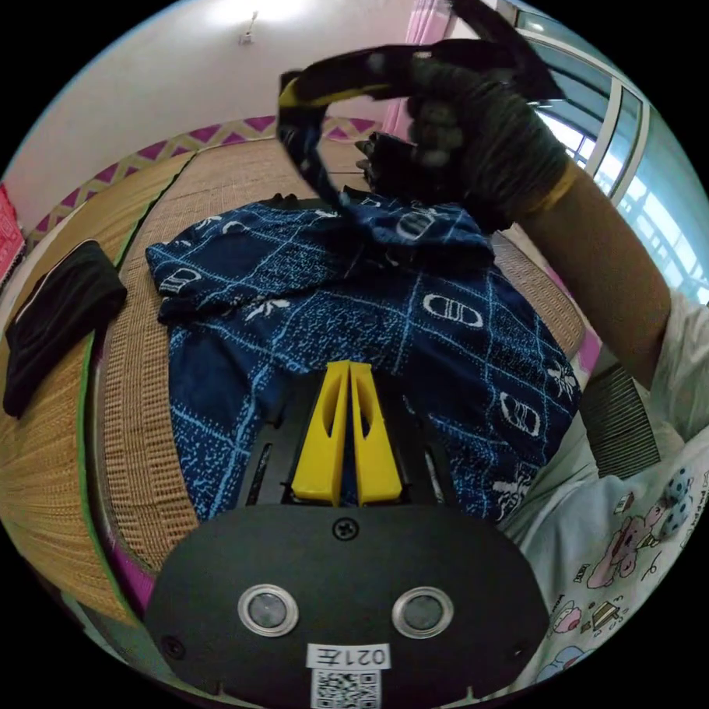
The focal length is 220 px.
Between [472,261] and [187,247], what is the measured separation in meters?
0.41

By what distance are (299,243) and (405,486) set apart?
0.28 m

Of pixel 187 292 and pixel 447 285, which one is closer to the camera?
pixel 187 292

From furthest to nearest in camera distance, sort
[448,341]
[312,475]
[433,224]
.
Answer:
[433,224], [448,341], [312,475]

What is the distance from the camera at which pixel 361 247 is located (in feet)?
0.88

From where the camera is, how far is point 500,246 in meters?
0.40

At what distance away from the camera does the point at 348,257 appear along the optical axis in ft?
0.84

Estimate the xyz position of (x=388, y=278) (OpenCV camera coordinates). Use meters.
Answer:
(0.040, -0.090, 0.250)

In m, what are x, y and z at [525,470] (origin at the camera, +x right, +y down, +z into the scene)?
(0.164, 0.109, 0.153)

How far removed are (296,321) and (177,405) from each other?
0.409 ft

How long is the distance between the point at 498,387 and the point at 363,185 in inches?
20.89

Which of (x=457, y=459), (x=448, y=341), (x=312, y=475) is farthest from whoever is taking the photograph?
(x=448, y=341)

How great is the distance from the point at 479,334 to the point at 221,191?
57.8 cm

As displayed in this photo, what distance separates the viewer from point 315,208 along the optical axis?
1.044 feet

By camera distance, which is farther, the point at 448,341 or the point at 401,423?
the point at 448,341

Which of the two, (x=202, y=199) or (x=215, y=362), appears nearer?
(x=215, y=362)

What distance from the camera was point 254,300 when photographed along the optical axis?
200 mm

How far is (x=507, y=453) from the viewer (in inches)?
6.20

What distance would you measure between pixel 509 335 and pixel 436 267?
130 millimetres

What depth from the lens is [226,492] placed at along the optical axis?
0.12 meters

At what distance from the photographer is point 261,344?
0.17 meters

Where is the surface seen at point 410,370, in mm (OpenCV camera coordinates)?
(48, 13, 182)

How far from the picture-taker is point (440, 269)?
0.27m
